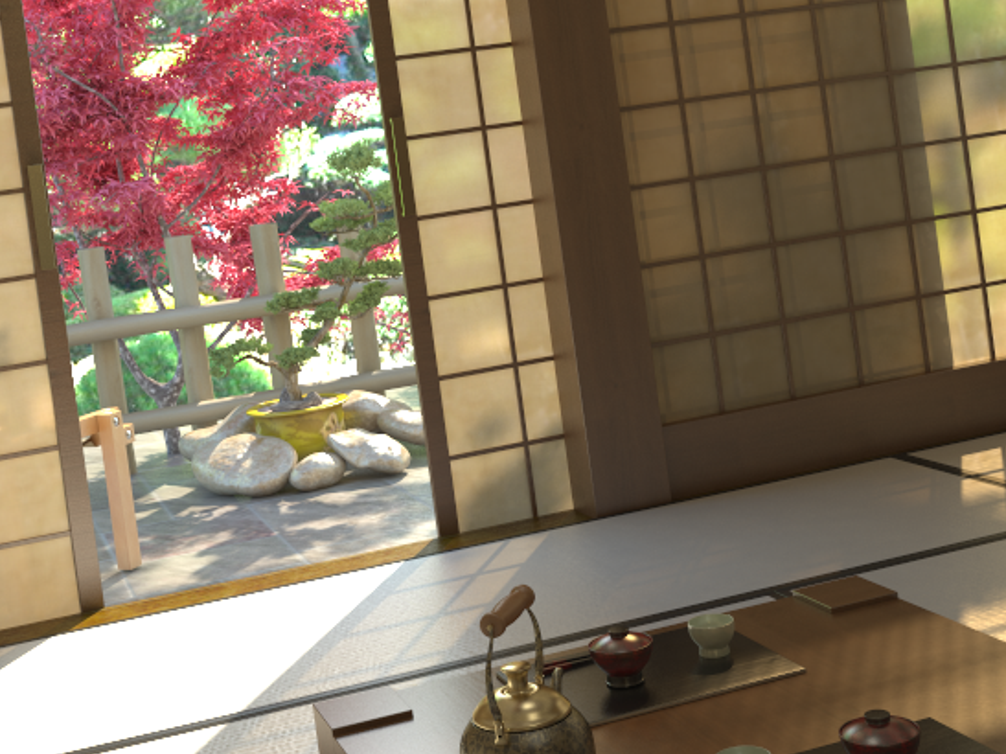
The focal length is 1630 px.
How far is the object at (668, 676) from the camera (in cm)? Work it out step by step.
Edge pixels: (568, 699), (770, 648)
True size ≈ 32.8 cm
Size in the image = √((770 - 568)² + (699 - 648)²) = 208 px
Depth = focal length × true size / size in the image = 1630 × 32.8 / 208 = 257.0 cm
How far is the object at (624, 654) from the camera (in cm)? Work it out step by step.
Edge pixels: (588, 649), (651, 649)
True size ≈ 9.8 cm
Size in the image = 651 - 588 = 63 px
Depth = focal length × true size / size in the image = 1630 × 9.8 / 63 = 253.6 cm
